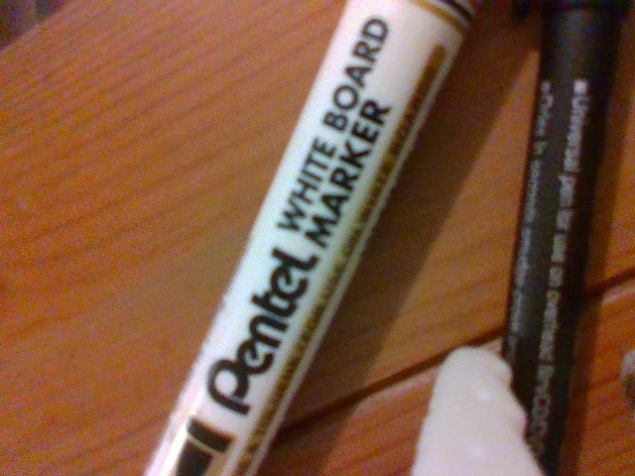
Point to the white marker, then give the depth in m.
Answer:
(309, 228), 0.071 m

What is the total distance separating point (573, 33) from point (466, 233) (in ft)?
0.21

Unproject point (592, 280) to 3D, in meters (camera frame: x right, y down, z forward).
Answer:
(0.092, 0.014, 0.078)

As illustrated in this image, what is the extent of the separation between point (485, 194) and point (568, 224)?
0.92 inches

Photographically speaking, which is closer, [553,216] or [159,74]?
[553,216]

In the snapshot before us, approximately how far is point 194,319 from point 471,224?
0.376 ft

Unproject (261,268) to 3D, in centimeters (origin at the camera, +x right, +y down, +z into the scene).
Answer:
(-1.5, 0.9, 7.3)

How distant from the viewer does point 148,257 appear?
103 millimetres

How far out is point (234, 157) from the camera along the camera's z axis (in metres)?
0.10

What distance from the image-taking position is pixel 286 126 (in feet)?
0.31

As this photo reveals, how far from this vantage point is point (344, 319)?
0.304ft

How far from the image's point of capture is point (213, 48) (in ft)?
0.32

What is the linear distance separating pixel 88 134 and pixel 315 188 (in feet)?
0.34

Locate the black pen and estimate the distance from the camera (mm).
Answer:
(557,228), 70 mm

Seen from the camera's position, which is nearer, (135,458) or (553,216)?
(553,216)

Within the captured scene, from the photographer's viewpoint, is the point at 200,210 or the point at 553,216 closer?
the point at 553,216

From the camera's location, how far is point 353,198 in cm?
7.1

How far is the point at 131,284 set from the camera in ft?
0.34

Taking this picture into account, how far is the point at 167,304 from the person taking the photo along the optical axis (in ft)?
0.34
